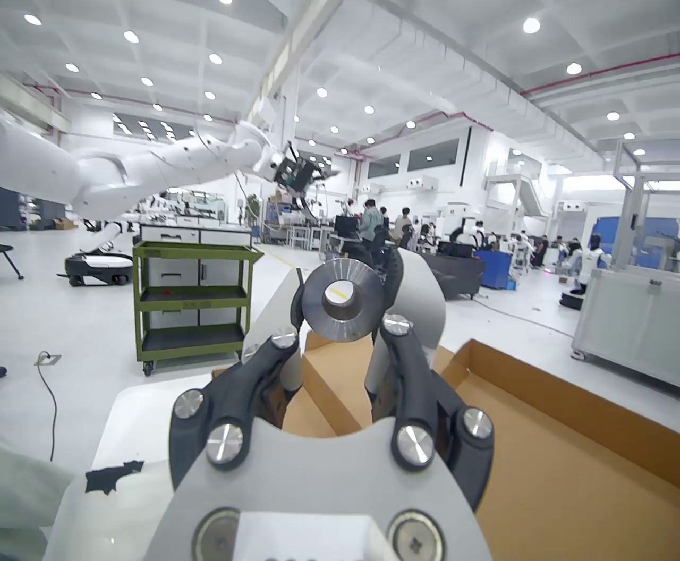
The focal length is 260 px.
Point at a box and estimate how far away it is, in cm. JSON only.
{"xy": [532, 424], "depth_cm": 31.8}
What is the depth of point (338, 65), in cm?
431.2
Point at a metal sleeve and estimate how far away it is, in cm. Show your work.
Position in the image: (367, 298)
Edge pixels: (333, 260), (353, 341)
Apparent size = √((353 - 333)² + (341 - 260)²) = 83 px
Actual size ≈ 3.8 cm
Depth = focal length × actual size / apparent size = 260 × 3.8 / 83 = 11.9 cm
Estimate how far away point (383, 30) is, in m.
3.349
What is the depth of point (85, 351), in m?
1.536
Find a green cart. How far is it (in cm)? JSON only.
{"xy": [190, 302], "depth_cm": 147.3}
